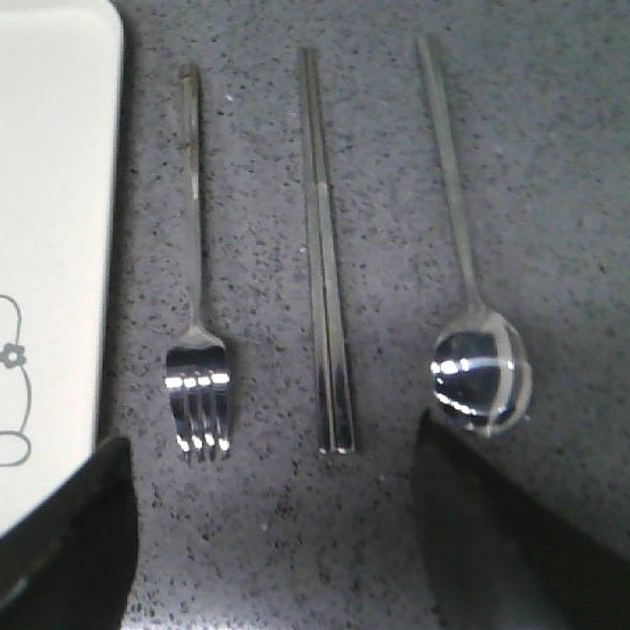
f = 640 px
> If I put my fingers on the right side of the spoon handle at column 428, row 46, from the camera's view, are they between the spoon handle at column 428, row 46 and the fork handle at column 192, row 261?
no
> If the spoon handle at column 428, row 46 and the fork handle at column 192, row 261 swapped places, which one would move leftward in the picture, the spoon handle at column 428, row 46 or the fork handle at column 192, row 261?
the spoon handle
